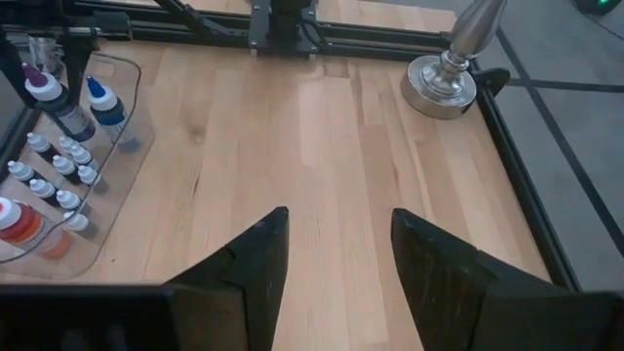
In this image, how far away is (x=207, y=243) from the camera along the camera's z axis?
15.34 inches

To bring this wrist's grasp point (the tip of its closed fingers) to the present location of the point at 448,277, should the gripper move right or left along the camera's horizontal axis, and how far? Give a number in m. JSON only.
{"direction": "right", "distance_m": 0.022}

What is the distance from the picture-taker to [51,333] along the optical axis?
1.45 inches

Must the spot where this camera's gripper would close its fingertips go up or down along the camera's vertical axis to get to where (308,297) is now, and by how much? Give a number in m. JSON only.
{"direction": "down", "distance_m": 0.127}

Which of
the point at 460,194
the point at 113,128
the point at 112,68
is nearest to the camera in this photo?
the point at 113,128

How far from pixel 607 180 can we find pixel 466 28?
179.9 cm

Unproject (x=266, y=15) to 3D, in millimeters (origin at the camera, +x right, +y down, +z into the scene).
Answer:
(-84, -299, 593)

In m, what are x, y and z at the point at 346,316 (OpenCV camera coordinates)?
(0.041, 0.166, 0.367)

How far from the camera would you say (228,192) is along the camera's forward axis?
428 mm

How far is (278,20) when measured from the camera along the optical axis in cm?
54.2

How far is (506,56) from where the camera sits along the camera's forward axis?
2112mm

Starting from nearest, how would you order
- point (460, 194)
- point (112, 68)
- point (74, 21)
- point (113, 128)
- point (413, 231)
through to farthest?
point (413, 231) → point (74, 21) → point (113, 128) → point (460, 194) → point (112, 68)

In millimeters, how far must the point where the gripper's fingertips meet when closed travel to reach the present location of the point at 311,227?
314

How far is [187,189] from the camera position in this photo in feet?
1.388

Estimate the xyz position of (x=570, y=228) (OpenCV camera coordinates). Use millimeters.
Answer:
(1209, 255, 1460)

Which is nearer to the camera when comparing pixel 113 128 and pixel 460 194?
pixel 113 128

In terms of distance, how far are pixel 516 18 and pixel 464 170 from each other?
258.8 centimetres

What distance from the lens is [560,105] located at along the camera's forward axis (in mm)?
1918

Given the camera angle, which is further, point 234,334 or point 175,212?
point 175,212

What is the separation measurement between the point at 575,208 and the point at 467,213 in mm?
1508

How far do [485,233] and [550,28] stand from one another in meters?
2.748

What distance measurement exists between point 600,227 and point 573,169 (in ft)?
1.083

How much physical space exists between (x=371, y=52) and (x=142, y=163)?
44.4 cm

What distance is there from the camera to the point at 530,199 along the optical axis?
470 mm

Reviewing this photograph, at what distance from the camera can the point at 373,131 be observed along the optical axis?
1.700 feet

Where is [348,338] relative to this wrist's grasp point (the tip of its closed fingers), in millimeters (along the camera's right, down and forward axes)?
(32, 167, 246)

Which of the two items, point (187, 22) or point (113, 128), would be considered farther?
point (187, 22)
